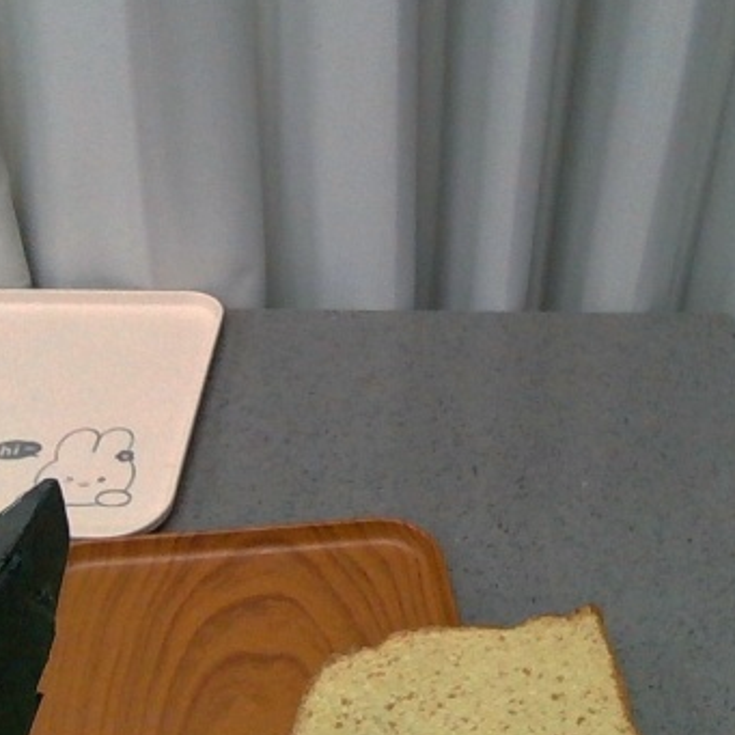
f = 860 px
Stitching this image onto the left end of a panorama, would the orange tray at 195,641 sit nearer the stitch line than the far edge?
no
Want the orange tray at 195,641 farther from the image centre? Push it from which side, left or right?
right
